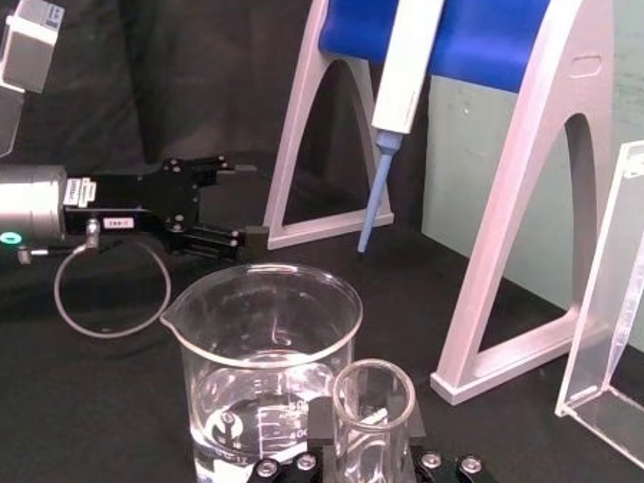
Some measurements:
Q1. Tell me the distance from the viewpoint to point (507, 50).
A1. approx. 35.8 centimeters

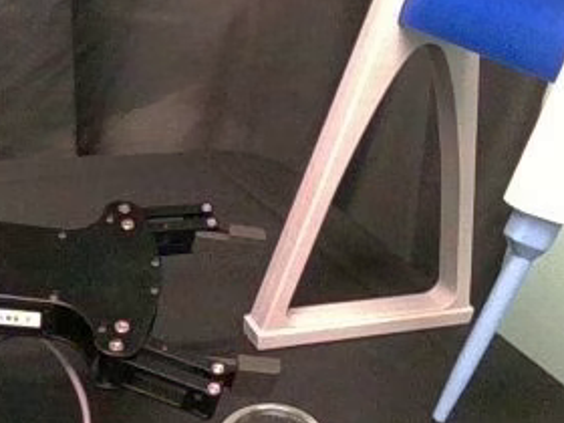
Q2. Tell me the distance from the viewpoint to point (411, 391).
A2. approx. 49.1 centimeters

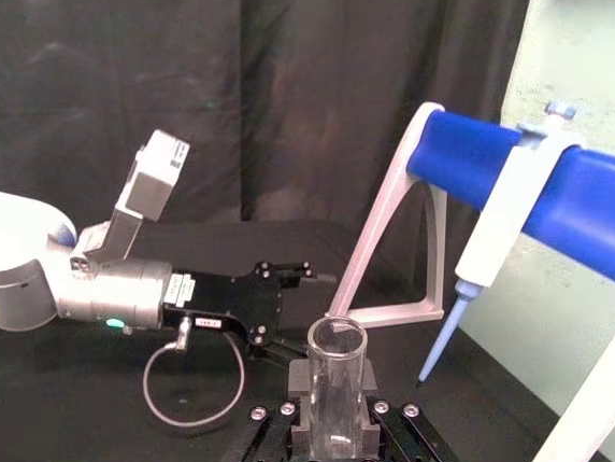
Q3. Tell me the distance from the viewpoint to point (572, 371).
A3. approx. 73.4 centimeters

